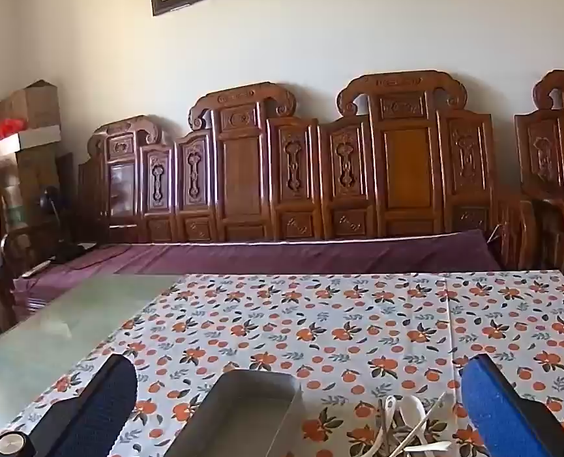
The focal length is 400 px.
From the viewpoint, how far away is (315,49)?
1578 millimetres

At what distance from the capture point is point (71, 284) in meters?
1.483

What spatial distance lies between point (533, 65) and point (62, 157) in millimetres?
2488

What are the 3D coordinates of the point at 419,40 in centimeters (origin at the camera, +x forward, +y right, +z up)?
(142.4, 54.3, 76.4)

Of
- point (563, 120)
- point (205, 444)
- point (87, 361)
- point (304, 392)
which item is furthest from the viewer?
point (563, 120)

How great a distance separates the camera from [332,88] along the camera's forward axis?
1.602 meters

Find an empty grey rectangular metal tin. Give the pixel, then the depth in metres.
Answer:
[235,438], 0.487 metres

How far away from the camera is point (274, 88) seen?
64.68 inches

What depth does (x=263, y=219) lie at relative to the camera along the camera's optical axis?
172.0 cm

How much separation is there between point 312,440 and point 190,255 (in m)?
1.250

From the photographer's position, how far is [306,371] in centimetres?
61.6

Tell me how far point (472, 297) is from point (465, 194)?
776 mm

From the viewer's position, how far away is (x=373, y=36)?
1482 mm

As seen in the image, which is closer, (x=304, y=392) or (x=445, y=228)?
(x=304, y=392)

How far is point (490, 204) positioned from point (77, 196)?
83.77 inches

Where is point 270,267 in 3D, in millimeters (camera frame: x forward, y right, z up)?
(1383, -41, -136)

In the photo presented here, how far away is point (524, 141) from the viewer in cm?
132.5

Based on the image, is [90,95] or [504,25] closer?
[504,25]
